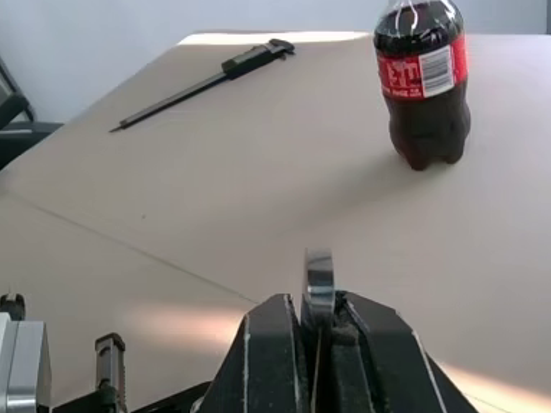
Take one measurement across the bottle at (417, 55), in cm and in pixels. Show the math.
Real span ≈ 5.5 cm
Endpoints: (377, 62), (465, 47)
Apparent span = sqrt((465 - 377)^2 + (62 - 47)^2) = 89 px
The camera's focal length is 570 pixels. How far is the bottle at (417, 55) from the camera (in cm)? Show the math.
Distance from the camera = focal length * real span / apparent span = 570 * 5.5 / 89 = 35.2 cm
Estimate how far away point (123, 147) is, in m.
0.620
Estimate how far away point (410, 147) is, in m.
0.397
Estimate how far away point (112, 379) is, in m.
0.254
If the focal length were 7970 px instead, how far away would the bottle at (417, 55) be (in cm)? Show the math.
Distance from the camera = focal length * real span / apparent span = 7970 * 5.5 / 89 = 492.5 cm
